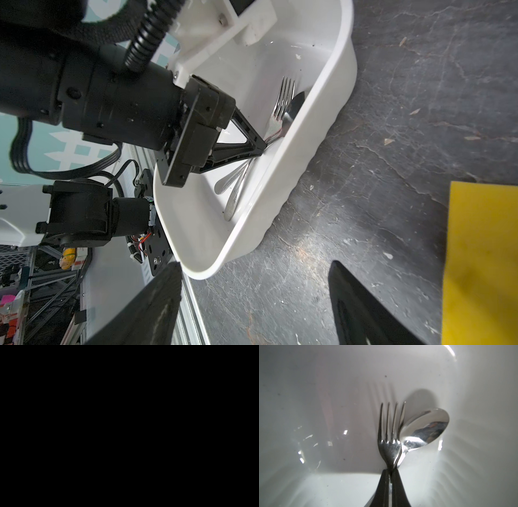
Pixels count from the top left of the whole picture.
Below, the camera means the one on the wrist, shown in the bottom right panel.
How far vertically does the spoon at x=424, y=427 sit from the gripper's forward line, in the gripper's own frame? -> 0.053 meters up
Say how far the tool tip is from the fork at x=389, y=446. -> 0.034 meters
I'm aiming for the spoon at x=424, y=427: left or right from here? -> right
